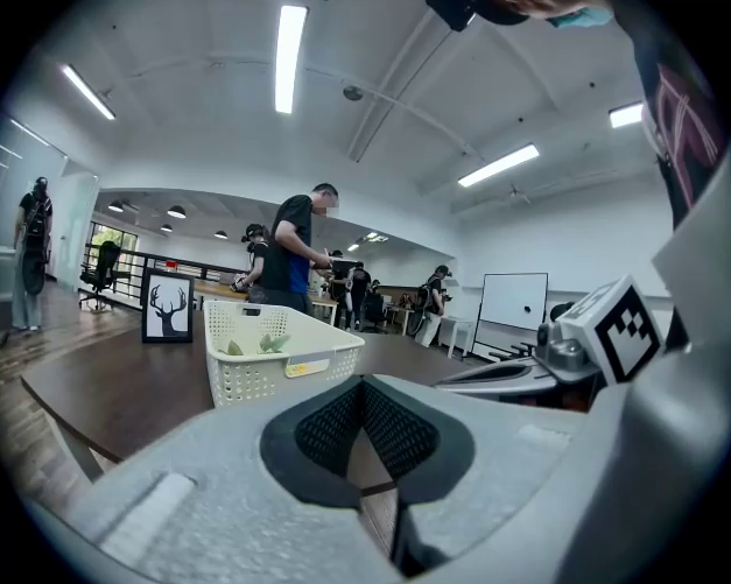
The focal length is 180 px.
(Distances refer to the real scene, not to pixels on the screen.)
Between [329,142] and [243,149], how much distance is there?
1515 mm

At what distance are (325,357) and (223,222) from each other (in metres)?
5.786

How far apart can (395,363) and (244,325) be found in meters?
0.524

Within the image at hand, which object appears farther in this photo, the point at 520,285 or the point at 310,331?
the point at 520,285

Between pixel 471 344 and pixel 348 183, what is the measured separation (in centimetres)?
397.0

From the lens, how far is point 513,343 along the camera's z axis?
2509 millimetres

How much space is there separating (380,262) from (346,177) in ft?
12.708

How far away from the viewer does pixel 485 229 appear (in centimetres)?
325.0

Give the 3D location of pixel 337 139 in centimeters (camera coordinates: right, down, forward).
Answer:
(-48.1, -266.4, 247.4)

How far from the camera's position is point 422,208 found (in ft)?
11.234

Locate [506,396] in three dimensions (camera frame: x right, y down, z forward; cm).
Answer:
(9.8, 7.4, 9.4)

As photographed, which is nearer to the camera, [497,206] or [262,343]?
[262,343]

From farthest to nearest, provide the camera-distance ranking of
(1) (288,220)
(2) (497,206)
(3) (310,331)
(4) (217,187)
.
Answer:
(2) (497,206) → (4) (217,187) → (1) (288,220) → (3) (310,331)

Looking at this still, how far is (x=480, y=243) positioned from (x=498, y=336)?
6.445 ft

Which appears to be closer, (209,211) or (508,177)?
(508,177)

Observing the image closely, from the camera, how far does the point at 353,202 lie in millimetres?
2909

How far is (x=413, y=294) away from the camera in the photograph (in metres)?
4.835

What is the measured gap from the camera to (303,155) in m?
2.504

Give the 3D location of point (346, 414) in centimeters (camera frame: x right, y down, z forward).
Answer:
(-1.0, 6.7, 8.5)

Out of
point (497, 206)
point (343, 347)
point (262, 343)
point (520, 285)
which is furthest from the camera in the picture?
point (497, 206)

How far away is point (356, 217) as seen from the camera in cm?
293.3

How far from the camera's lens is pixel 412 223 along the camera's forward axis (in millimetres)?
3338

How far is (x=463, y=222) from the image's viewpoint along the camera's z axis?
3783 mm
